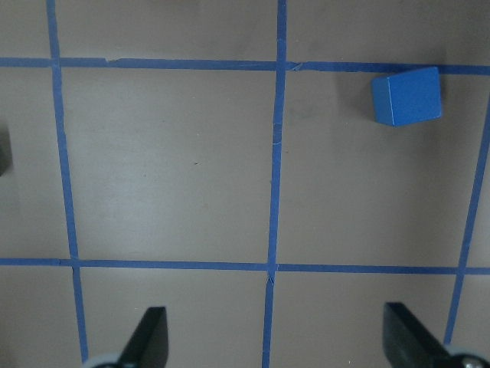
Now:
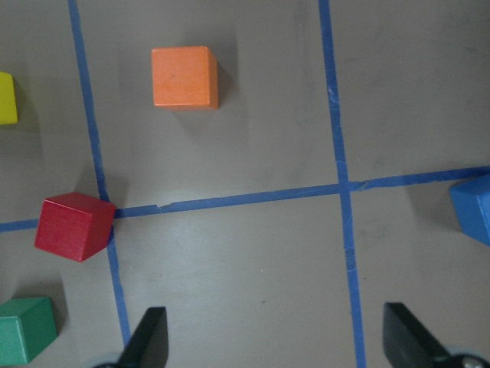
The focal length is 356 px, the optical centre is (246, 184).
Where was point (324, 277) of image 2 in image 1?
[252, 147]
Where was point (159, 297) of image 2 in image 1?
[100, 148]
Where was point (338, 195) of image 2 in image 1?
[274, 73]
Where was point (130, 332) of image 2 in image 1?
[70, 177]
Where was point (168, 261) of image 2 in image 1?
[111, 114]
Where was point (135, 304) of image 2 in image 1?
[77, 153]
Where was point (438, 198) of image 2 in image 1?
[360, 87]
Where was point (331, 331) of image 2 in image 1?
[252, 196]
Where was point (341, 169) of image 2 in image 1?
[280, 48]
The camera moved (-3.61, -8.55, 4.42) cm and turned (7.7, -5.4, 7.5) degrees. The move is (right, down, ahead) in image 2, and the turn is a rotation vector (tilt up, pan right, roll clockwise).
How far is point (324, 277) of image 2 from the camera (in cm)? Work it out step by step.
Match in image 1: (252, 147)
Lens distortion: small
Corrected for the turn = (252, 147) rotated by (-7.7, 5.4, -7.5) degrees = (284, 192)
Parallax in y = 192 − 277 = -85 px
Pixels from centre = 192 − 184 = 8 px
Depth = (focal length × move down − pixels from centre × move ahead) / parallax = (356 × (-8.55) − 8 × 4.42) / (-85) = (-3043.8 − 35.36) / (-85) = -3079.16 / (-85) = 36.2 cm
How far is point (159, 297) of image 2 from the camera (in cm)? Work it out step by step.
Match in image 1: (100, 148)
Lens distortion: small
Corrected for the turn = (100, 148) rotated by (-7.7, 5.4, -7.5) degrees = (138, 213)
Parallax in y = 213 − 297 = -84 px
Pixels from centre = 213 − 184 = 29 px
Depth = (focal length × move down − pixels from centre × move ahead) / parallax = (356 × (-8.55) − 29 × 4.42) / (-84) = (-3043.8 − 128.18) / (-84) = -3171.98 / (-84) = 37.8 cm
